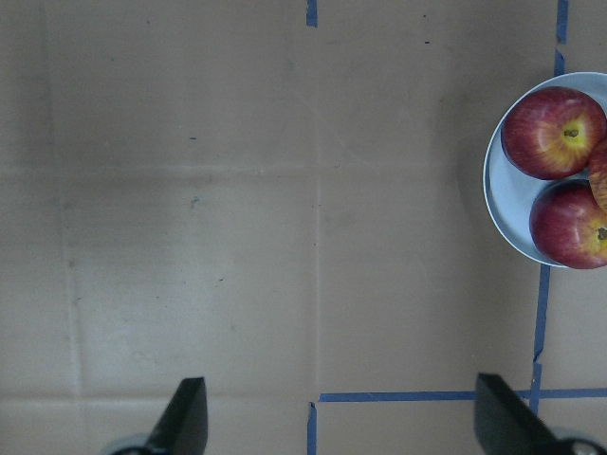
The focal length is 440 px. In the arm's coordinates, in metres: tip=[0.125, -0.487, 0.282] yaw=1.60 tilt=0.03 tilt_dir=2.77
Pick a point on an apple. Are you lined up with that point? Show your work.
Apple: pixel (553, 128)
Where the gripper would land: (314, 262)
Gap right in the picture ≈ 0.191 m
Gap up in the picture ≈ 0.117 m
Picture right, in the arm's axes = (cos(yaw), sin(yaw)) = (cos(1.60), sin(1.60)) = (-0.029, 1.000)
Picture up, in the arm's axes = (-sin(yaw), cos(yaw)) = (-1.000, -0.029)
Move = gap right × picture right + gap up × picture up = 0.191 × (-0.029, 1.000) + 0.117 × (-1.000, -0.029) = (-0.123, 0.188) m
New position = tip + move = (0.125, -0.487) + (-0.123, 0.188) = (0.002, -0.299) m
Distance to move = √((-0.123)² + 0.188²) = 0.225 m
Lined up (within 0.02 m)? 0.225 ≥ 0.02, so no
